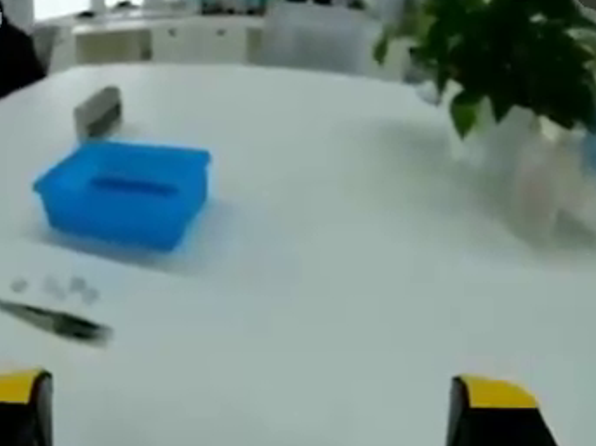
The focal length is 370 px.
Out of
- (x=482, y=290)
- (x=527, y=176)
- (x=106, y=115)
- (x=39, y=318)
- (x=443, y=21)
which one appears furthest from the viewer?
(x=106, y=115)

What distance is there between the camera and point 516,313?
12.19 inches

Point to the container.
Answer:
(120, 191)

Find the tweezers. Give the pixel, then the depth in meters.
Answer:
(51, 318), 0.247 meters

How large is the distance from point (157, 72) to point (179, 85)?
8.07 inches

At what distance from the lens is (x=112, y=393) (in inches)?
8.22

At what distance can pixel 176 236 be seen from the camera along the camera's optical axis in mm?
332

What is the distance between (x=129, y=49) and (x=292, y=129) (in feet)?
10.843

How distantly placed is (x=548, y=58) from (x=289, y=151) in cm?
40.1

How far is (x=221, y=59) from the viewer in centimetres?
243.7

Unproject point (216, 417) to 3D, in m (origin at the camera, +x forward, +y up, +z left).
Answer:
(0.211, -0.127, 0.049)

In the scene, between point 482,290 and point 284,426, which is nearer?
point 284,426

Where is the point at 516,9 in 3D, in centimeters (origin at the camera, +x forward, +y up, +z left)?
(37.5, 27.8, -31.2)

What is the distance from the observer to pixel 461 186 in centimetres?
51.3

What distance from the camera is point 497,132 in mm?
488

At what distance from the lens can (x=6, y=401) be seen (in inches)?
2.51

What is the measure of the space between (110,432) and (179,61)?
275.3cm

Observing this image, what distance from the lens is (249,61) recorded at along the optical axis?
2.514 m

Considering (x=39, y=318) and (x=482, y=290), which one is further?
(x=482, y=290)
